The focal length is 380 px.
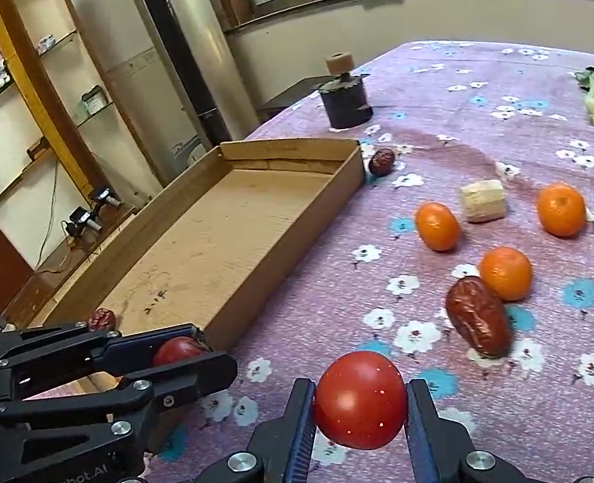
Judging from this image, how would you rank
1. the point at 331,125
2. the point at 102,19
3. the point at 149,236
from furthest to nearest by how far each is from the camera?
the point at 102,19 > the point at 331,125 > the point at 149,236

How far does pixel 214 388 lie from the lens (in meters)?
0.158

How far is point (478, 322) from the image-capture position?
0.572 ft

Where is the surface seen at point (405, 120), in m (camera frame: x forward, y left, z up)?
(0.428, -0.125, 0.148)

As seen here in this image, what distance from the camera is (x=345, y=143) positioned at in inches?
13.48

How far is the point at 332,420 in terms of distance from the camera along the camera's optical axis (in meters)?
0.102

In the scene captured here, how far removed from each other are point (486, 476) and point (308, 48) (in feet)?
6.400

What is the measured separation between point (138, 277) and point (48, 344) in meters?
0.204

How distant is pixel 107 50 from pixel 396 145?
213.8cm

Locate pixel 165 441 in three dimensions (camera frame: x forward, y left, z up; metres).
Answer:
(0.212, 0.091, -0.125)

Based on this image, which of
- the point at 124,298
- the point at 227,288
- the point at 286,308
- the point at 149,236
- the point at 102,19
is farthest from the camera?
the point at 102,19

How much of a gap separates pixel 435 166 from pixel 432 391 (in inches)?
8.81

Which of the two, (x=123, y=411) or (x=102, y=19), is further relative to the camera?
(x=102, y=19)

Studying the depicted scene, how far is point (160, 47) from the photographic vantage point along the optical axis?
5.696 ft

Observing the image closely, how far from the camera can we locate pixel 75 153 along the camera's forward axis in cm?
176.6

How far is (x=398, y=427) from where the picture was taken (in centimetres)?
10.0

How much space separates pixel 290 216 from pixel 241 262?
63mm

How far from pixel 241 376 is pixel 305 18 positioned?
1.807 m

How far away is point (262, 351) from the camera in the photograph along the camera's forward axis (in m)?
0.241

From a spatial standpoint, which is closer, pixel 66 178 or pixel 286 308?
pixel 286 308

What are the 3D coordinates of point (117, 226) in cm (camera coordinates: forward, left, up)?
(170.6, 88.3, 9.5)

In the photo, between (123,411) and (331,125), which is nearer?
(123,411)

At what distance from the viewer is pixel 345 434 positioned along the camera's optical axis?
100mm
